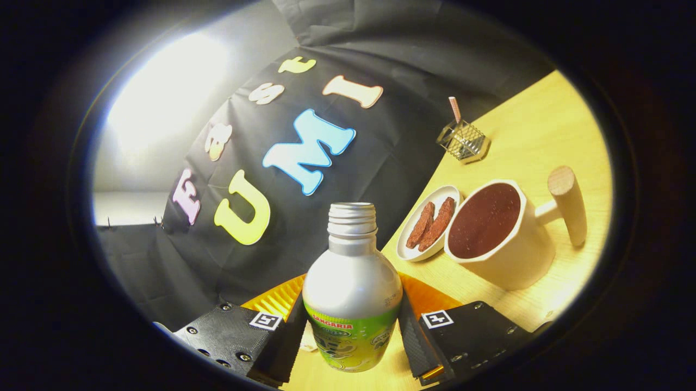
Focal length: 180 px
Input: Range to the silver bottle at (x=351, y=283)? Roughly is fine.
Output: 0.09 meters
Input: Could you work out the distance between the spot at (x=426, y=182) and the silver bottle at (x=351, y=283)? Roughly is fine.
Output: 0.59 meters
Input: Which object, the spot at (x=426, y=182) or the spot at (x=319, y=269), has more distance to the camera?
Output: the spot at (x=426, y=182)
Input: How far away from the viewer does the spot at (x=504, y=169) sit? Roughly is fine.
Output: 0.22 meters
